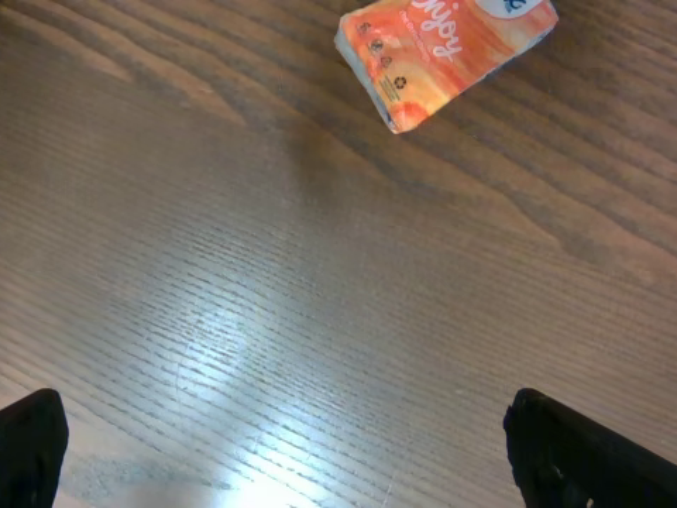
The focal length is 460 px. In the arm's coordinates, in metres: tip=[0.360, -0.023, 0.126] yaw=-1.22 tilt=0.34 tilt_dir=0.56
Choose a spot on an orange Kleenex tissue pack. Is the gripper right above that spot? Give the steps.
Orange Kleenex tissue pack: at (421, 47)
Spot straight below the gripper: (299, 289)
Gap right in the image ~ 0.048 m
Gap up in the image ~ 0.104 m
Image right, in the arm's axes = (cos(yaw), sin(yaw)) = (cos(-1.22), sin(-1.22)) = (0.344, -0.939)
Image up, in the arm's axes = (-sin(yaw), cos(yaw)) = (0.939, 0.344)
Move = gap right * image right + gap up * image up = 0.048 * (0.344, -0.939) + 0.104 * (0.939, 0.344) = (0.114, -0.009) m
New position = tip + move = (0.360, -0.023) + (0.114, -0.009) = (0.474, -0.032) m
Distance to move = sqrt(0.114**2 + (-0.009)**2) = 0.114 m
Lined up (within 0.02 m)? 0.114 >= 0.02, so no
